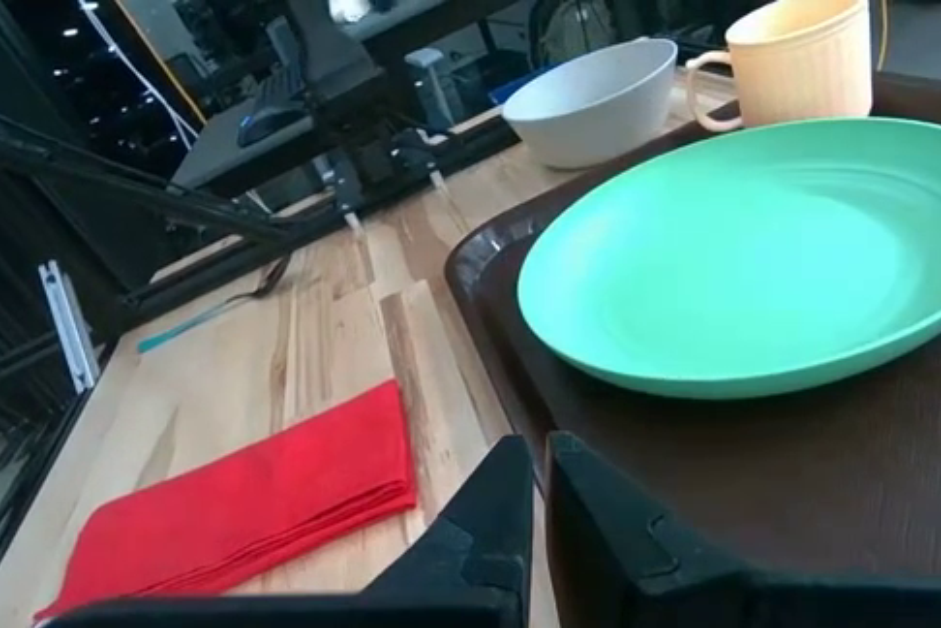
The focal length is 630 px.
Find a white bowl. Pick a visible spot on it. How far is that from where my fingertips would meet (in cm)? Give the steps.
Where the fingertips would meet: pixel (534, 456), depth ≈ 10.9 cm
White bowl: pixel (587, 109), depth ≈ 53.1 cm
Ahead = object depth - fingertip depth = 53.1 - 10.9 = 42.2 cm
Right of the fingertips ≈ 8.6 cm
Down from the fingertips ≈ -22.1 cm
Total distance = √(ahead² + right² + down²) = √(42.2² + 8.6² + (-22.1)²) = 48.4 cm
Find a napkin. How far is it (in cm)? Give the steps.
Position in the image: (204, 530)
Edge pixels: (60, 592), (408, 441)
Apparent size = √((408 - 60)² + (592 - 441)²) = 379 px
Actual size ≈ 22.8 cm
Depth = focal length × actual size / apparent size = 630 × 22.8 / 379 = 37.9 cm
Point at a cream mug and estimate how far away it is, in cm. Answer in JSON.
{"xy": [798, 41], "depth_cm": 39.5}
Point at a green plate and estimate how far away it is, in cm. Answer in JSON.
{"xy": [790, 249], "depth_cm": 36.3}
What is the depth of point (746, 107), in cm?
45.5
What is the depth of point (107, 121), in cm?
317.2
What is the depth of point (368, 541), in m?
0.327
